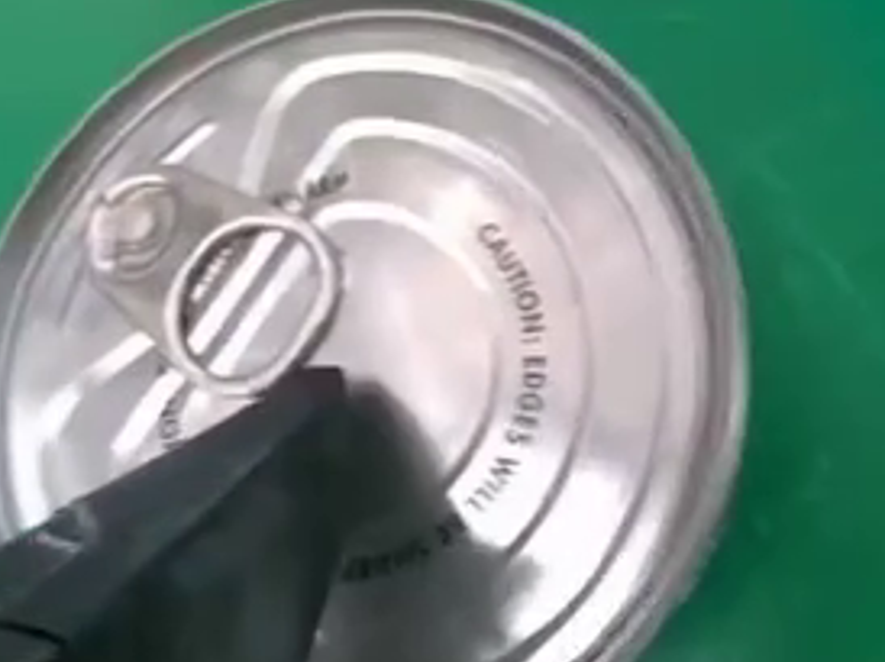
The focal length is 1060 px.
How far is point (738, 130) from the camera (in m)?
0.138
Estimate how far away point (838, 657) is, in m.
0.119
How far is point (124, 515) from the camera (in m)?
0.073
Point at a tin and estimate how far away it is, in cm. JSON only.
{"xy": [505, 272], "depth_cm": 10.9}
